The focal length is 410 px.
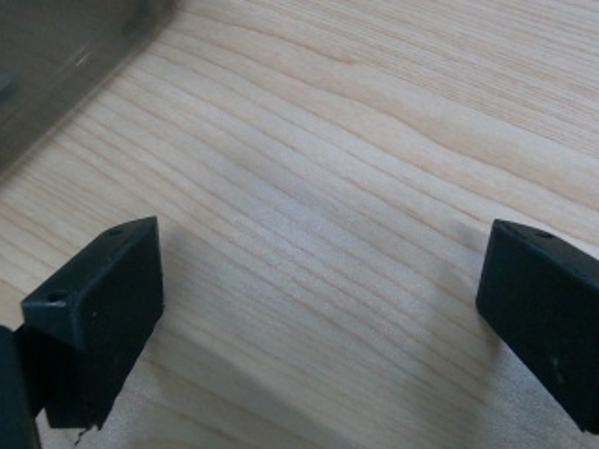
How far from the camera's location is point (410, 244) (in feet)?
0.362

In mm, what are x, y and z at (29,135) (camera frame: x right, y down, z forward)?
(-85, -28, 123)

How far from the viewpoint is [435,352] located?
9.7 centimetres

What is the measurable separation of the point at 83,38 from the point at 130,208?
0.258 feet

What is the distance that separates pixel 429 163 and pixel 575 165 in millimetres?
44

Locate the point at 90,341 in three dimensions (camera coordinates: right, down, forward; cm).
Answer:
(-3.2, 1.8, 6.1)

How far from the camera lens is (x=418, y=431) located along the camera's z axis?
0.293 ft

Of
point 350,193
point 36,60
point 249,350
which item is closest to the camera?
point 249,350

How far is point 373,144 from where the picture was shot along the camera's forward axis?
0.413 ft

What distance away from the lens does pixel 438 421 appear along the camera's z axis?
0.090 meters

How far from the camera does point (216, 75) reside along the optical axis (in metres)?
0.138

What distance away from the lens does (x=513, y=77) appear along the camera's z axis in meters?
0.141

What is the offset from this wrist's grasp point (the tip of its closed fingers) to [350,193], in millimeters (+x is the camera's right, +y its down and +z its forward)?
(11, -15, 5)

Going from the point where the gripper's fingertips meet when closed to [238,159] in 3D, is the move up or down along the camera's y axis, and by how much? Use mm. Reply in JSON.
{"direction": "up", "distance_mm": 26}

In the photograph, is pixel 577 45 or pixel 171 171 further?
pixel 577 45

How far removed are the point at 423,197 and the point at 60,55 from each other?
13.4 cm

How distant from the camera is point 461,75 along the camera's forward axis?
14.1 centimetres

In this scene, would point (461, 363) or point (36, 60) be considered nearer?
point (461, 363)

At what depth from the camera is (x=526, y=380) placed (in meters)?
0.095

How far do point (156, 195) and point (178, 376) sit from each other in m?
0.051

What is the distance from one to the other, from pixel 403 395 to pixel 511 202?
63 millimetres

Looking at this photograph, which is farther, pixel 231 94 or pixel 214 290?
pixel 231 94

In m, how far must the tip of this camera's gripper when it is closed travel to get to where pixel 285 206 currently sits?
0.014

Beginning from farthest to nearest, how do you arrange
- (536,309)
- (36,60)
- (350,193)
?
(36,60) → (350,193) → (536,309)

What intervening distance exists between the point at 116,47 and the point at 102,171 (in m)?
0.055

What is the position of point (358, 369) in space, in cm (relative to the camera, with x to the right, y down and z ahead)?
(1.4, 3.4, 9.5)

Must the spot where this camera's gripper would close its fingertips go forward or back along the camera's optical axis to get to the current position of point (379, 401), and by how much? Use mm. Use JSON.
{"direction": "back", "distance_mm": 21}
